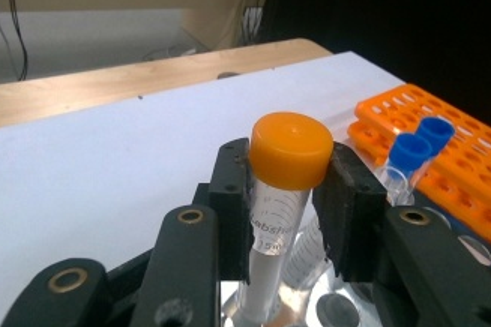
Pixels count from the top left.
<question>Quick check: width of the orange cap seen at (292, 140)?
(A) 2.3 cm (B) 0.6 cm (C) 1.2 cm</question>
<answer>(A) 2.3 cm</answer>
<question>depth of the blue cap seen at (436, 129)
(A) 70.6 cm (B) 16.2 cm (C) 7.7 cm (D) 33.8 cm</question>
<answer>(B) 16.2 cm</answer>
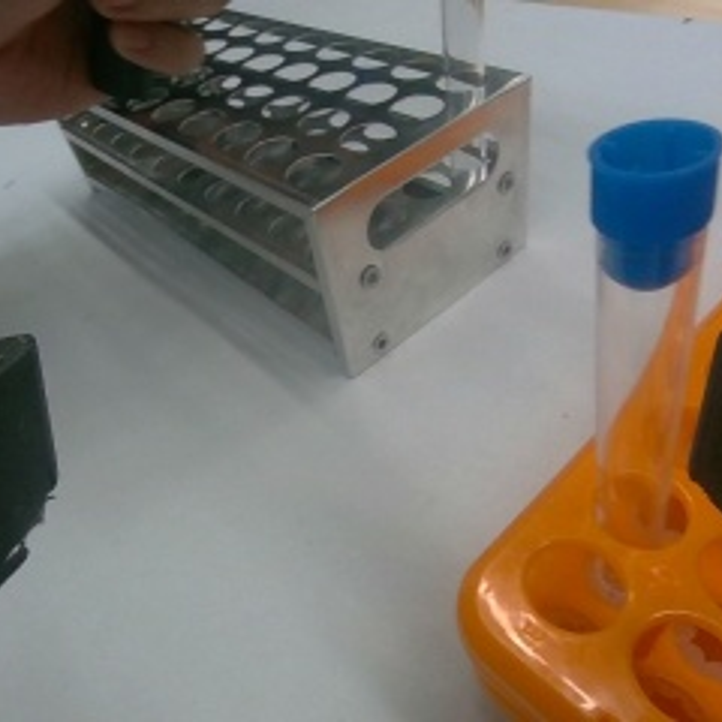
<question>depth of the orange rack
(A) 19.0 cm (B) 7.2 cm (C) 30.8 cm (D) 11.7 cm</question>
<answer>(D) 11.7 cm</answer>
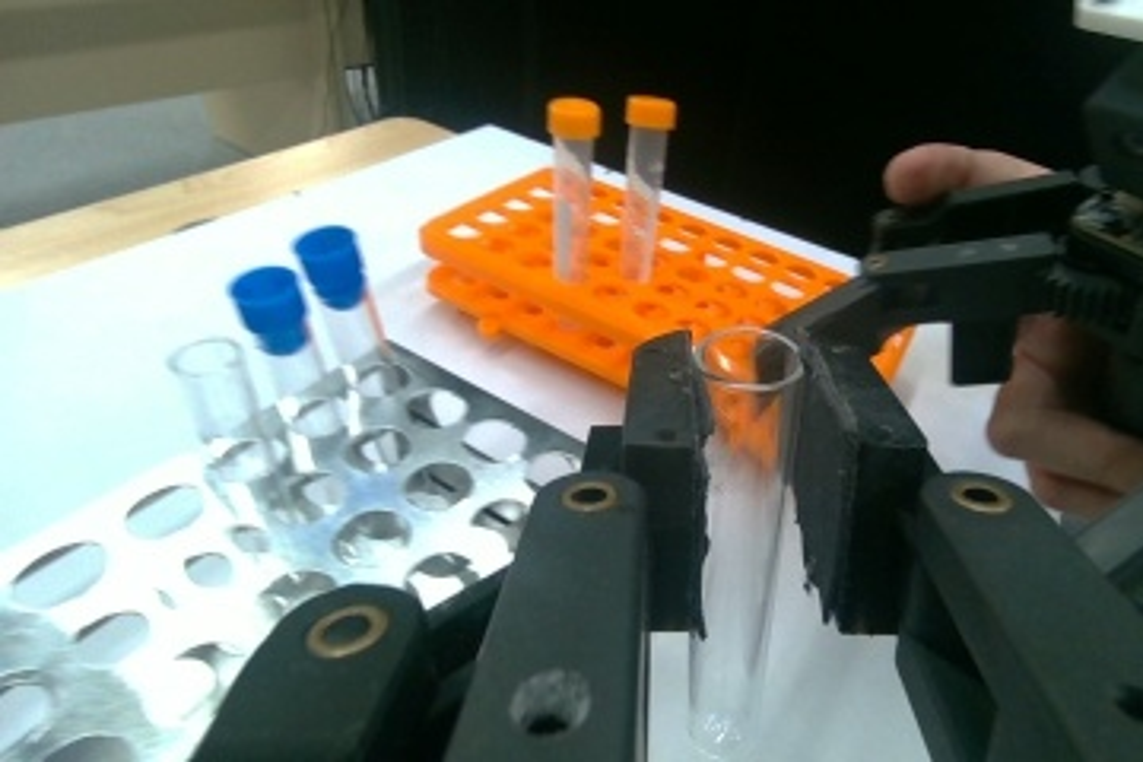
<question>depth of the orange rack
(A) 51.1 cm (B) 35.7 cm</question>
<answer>(B) 35.7 cm</answer>
